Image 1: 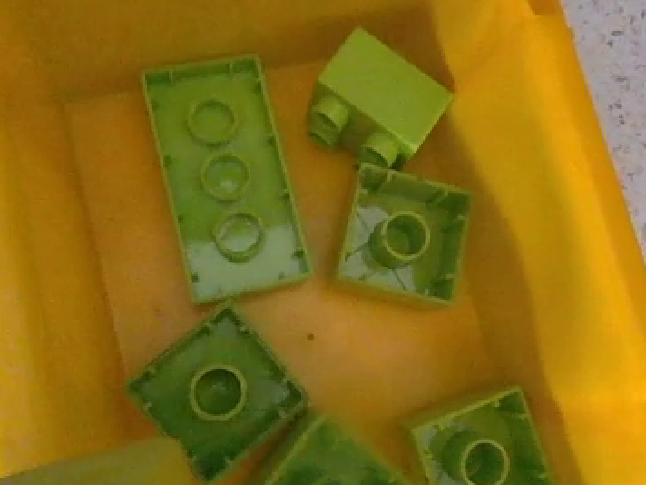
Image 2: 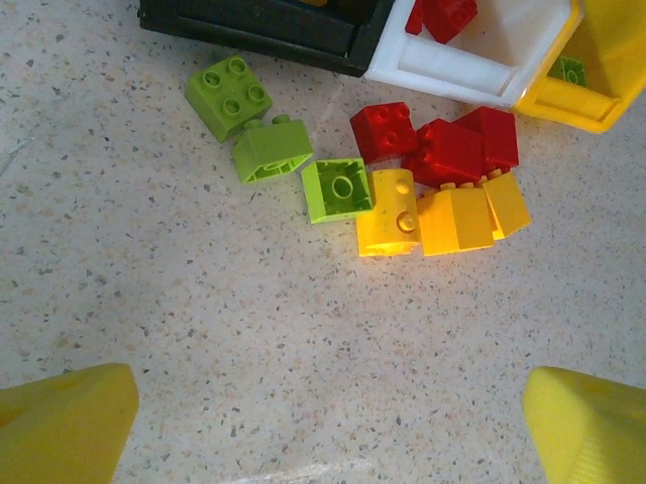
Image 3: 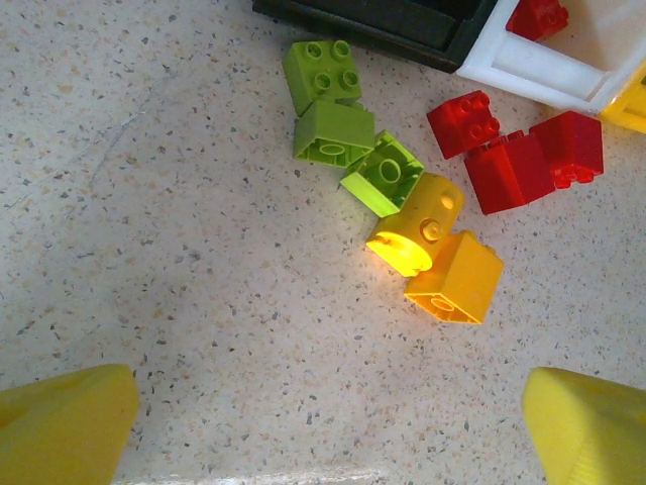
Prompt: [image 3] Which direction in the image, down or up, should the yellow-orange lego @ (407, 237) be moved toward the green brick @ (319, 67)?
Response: up

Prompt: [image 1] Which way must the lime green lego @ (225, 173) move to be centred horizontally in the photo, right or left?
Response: right

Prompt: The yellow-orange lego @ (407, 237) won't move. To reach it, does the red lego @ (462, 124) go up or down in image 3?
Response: down

